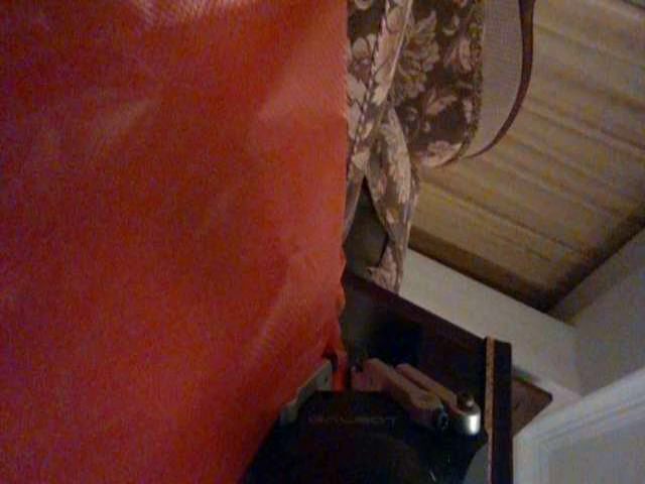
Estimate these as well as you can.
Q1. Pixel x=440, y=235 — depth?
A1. 296.7 centimeters

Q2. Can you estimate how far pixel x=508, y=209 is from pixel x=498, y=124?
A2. 111.3 centimeters

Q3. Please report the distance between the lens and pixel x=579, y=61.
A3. 189.6 centimeters

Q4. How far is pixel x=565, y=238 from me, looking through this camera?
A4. 265.1 centimeters

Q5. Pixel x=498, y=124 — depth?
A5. 169.5 centimeters

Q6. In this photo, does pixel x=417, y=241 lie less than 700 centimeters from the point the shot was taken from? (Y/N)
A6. Y

